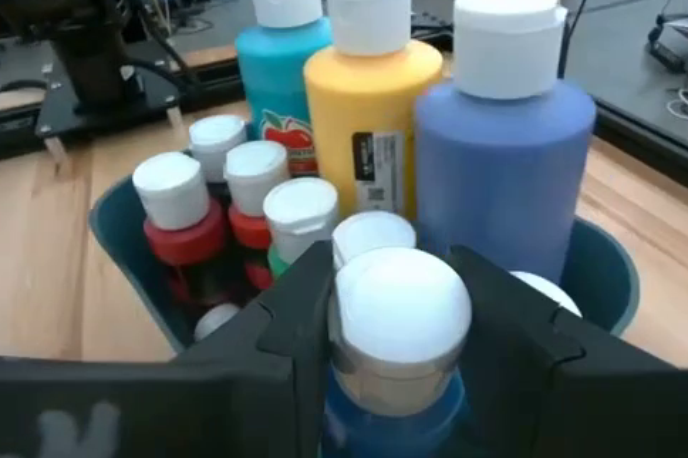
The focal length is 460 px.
Operator: Which edge of the image, right or left, should be trimmed inward to remove the blue bottle at pixel (393, 384) while keeping the tall periwinkle bottle at pixel (502, 172)?
Robot: left
Operator: If a laser dot intended for the tall periwinkle bottle at pixel (502, 172) fell on the blue bottle at pixel (393, 384), would the dot be off to the left or right of where it should be?
Robot: left
